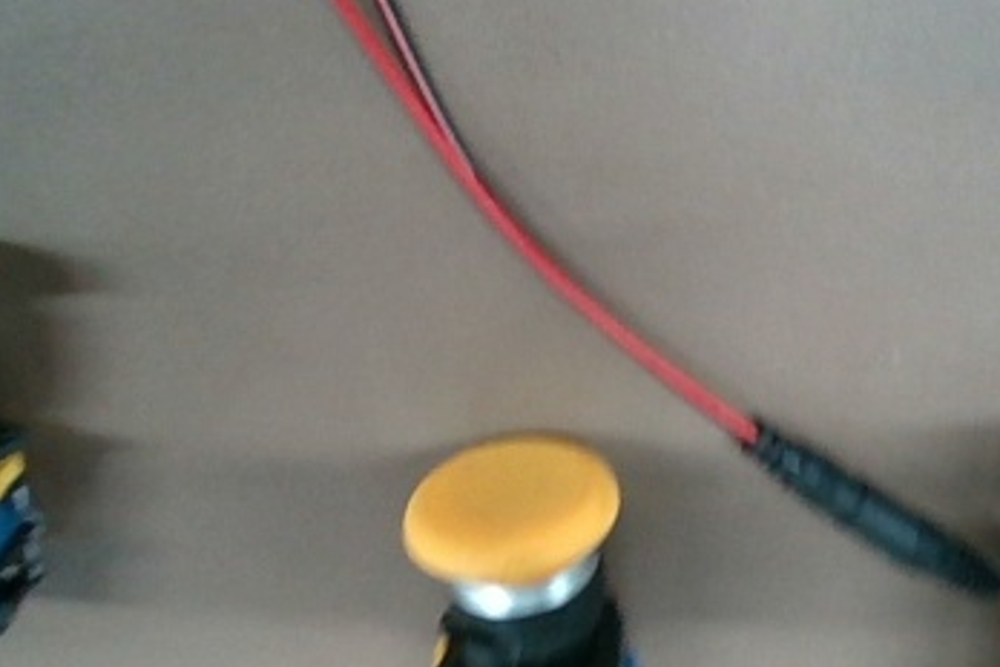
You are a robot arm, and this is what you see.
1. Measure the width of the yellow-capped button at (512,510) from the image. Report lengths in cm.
3.8cm
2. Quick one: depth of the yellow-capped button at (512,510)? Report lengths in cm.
19.8cm
